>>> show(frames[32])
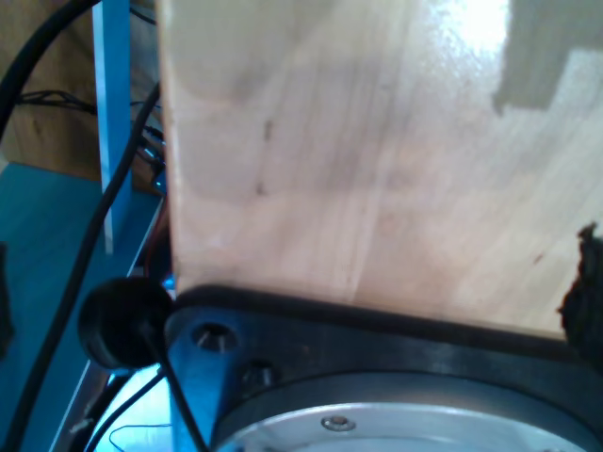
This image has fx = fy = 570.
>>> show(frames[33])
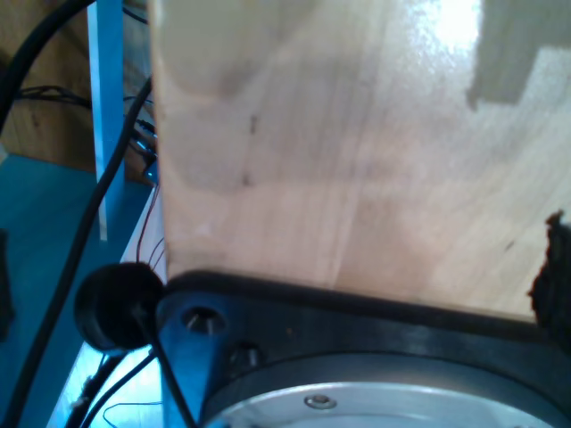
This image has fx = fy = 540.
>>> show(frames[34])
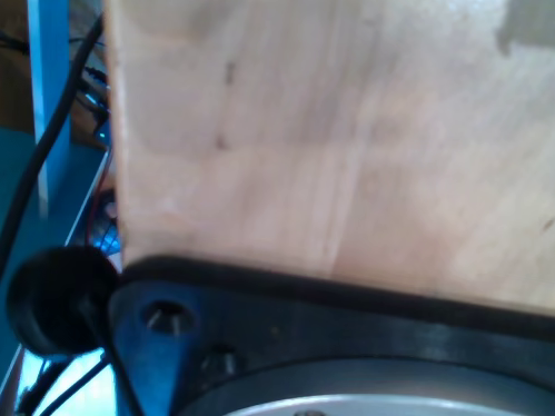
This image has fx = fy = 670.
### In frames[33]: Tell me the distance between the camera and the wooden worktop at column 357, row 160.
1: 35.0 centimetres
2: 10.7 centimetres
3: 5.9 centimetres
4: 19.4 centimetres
2: 10.7 centimetres

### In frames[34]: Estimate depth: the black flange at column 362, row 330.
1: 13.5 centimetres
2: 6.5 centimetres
1: 13.5 centimetres

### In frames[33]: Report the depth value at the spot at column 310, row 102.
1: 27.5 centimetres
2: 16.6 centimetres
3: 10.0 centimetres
3: 10.0 centimetres

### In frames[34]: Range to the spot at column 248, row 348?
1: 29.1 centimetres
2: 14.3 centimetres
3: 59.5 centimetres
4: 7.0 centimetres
2: 14.3 centimetres

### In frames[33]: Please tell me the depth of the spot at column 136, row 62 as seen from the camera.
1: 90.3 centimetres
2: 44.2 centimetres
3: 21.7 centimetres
1: 90.3 centimetres

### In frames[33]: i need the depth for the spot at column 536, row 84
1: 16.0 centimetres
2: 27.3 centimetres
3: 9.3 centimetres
3: 9.3 centimetres

